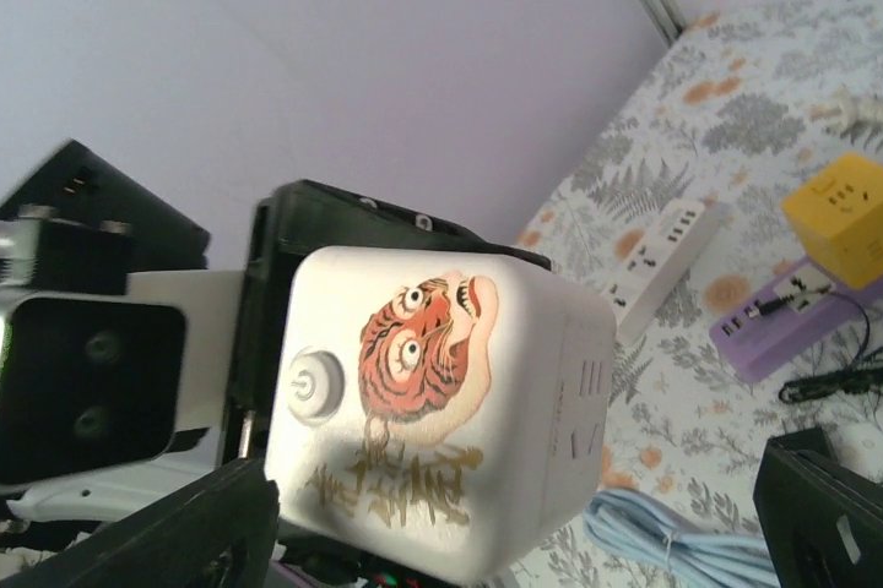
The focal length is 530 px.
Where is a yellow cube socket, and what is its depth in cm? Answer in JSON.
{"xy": [852, 214], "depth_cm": 33.7}
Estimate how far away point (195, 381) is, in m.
0.156
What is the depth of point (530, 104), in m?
0.758
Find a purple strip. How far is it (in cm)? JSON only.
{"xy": [803, 321], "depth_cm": 38.7}
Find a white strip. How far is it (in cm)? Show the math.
Location: (662, 262)
Endpoints: (632, 251), (677, 283)
Span in pixels = √((677 - 632)² + (283 - 251)²) = 55 px
Real span ≈ 5.5 cm
Depth = focal length · real span / span in pixels = 530 · 5.5 / 55 = 53.0 cm
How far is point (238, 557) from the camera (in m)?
0.085
